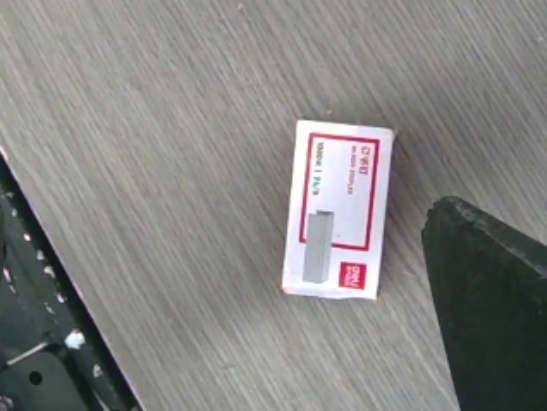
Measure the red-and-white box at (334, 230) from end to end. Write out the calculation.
Actual span ≈ 6.7 cm
Edges: (328, 298), (346, 124)
Span in the image = √((346 − 328)² + (298 − 124)²) = 175 px
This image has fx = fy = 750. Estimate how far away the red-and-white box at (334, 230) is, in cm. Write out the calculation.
Distance from the camera = focal length × actual span / span in the image = 750 × 6.7 / 175 = 28.7 cm
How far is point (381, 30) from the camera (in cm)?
29.4
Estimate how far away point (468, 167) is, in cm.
28.8
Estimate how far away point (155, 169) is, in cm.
31.5
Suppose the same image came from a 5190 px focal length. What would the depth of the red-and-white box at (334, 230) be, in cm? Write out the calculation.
Distance from the camera = focal length × actual span / span in the image = 5190 × 6.7 / 175 = 198.7 cm
